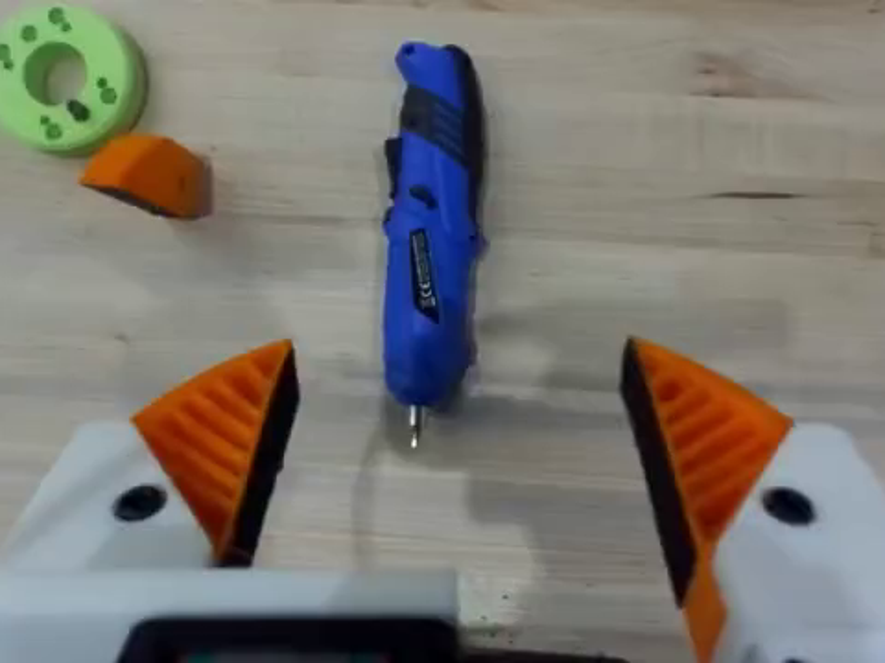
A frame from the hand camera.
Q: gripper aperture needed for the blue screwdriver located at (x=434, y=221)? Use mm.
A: 53 millimeters
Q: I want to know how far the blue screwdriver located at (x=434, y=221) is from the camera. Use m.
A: 0.364 meters
